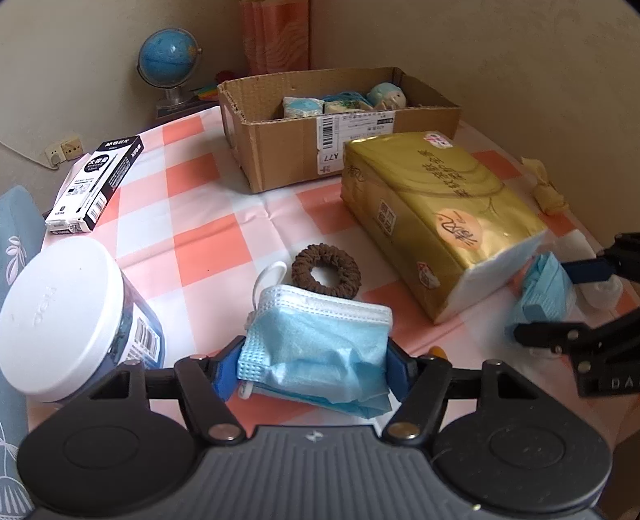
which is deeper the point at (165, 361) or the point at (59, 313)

the point at (165, 361)

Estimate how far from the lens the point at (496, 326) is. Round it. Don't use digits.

seven inches

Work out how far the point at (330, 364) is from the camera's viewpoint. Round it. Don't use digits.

five inches

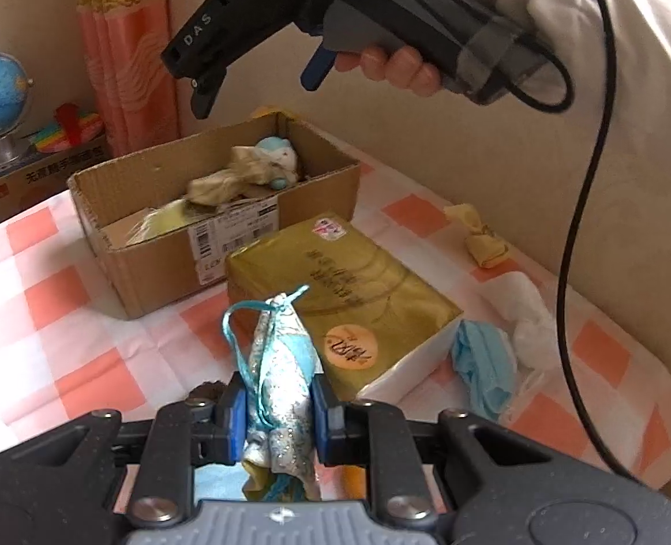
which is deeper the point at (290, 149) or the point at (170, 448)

the point at (290, 149)

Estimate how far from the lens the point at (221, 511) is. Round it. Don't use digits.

two inches

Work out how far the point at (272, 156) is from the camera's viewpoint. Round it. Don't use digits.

sixteen inches

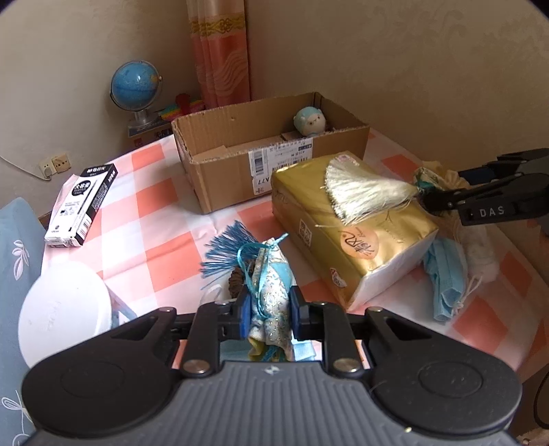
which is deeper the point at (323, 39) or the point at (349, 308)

the point at (323, 39)

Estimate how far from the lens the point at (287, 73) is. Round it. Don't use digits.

twenty-three inches

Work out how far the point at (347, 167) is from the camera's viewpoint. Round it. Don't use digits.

nine inches

